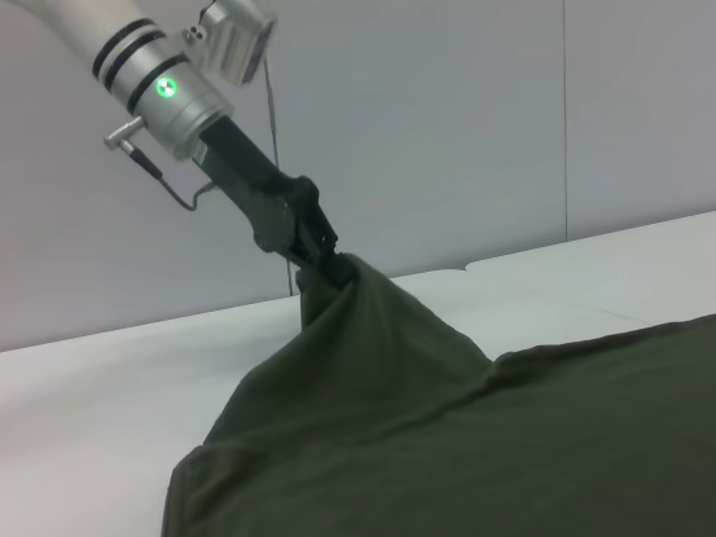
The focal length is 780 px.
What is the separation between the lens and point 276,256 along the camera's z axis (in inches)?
33.94

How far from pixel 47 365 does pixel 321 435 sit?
0.332 m

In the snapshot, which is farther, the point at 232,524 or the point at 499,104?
the point at 499,104

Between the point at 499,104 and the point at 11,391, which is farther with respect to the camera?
the point at 499,104

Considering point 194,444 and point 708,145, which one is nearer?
point 194,444

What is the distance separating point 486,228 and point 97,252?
18.19 inches

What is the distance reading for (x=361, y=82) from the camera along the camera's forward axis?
86.4 cm

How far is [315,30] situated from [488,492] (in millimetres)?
569

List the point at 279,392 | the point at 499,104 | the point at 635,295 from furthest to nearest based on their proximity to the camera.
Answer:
the point at 499,104, the point at 635,295, the point at 279,392

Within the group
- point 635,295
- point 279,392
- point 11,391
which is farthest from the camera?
point 635,295

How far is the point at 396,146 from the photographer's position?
0.898 metres

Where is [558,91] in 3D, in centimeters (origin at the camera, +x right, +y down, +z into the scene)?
(24.9, -22.0, 98.1)

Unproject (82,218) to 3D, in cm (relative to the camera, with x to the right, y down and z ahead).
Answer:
(-26.8, -4.9, 76.8)

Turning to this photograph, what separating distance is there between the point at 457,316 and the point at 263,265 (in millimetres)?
234

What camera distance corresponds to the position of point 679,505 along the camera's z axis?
1.252ft

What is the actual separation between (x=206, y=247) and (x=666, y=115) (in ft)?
2.101

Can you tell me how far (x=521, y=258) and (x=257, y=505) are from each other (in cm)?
60.8

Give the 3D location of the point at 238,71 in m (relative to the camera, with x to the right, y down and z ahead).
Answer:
(-0.100, -0.165, 0.662)

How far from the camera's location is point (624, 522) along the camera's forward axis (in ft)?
1.222

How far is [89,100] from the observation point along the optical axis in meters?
0.750

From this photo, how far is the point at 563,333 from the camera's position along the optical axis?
670mm

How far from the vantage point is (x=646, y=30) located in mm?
1014

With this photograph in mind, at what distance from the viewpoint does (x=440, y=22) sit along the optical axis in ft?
2.924
